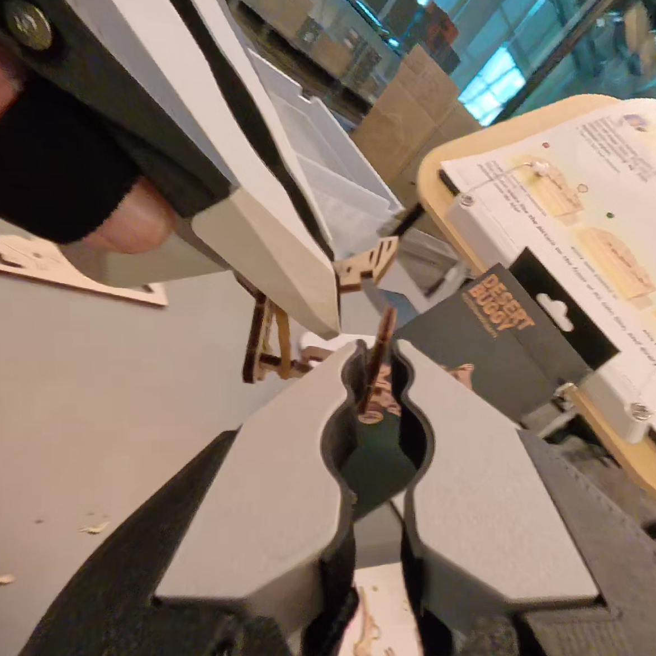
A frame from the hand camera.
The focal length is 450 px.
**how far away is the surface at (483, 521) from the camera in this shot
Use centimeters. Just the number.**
6.9

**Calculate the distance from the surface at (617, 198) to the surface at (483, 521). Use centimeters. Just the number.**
38.7

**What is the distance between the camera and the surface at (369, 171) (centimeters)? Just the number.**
57.6

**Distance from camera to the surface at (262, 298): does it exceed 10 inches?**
No

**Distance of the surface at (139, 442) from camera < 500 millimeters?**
Yes

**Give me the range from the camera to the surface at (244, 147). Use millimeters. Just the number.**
112

